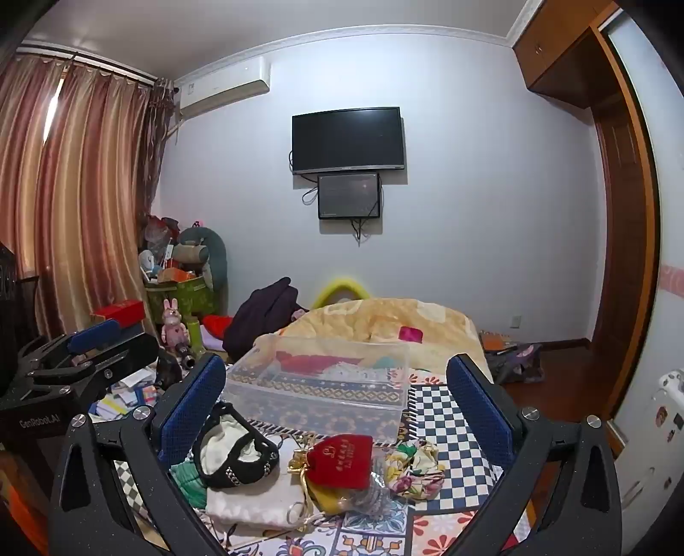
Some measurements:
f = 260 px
What's farther from the viewpoint: pixel <140, 161> or pixel <522, 350>?

Pixel <140, 161> is more distant.

What is the distance between the camera and pixel <222, 444>?

It's about 25 centimetres away.

What is the depth separation between pixel <131, 304> and pixel <225, 160>, the farther of the two?

I'd say 76 centimetres.

